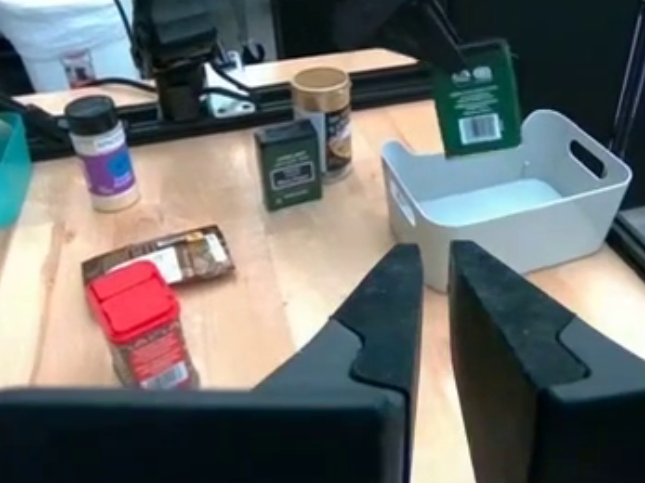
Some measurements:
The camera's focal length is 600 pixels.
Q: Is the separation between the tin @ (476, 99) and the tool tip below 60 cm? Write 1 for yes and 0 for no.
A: 1
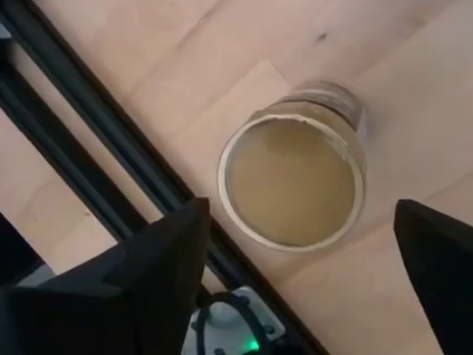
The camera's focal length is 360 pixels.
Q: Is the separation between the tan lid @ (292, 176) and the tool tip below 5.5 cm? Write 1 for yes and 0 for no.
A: 1
